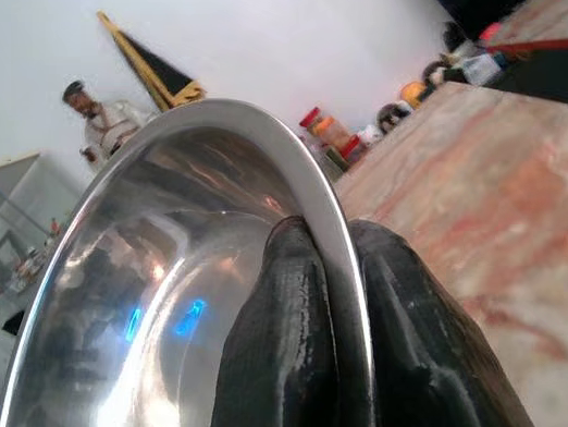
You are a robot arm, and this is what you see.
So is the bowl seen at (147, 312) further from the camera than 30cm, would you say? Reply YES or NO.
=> NO
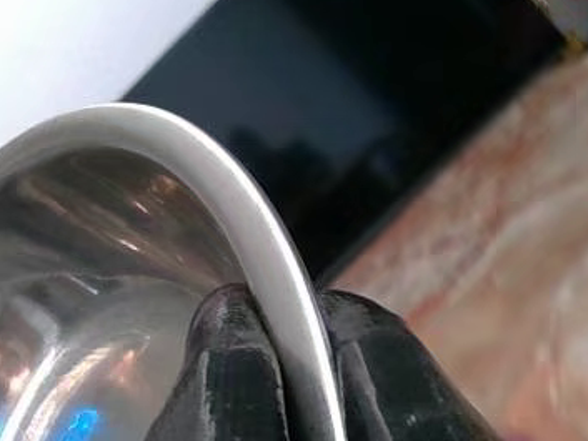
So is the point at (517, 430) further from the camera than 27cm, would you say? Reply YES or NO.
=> YES
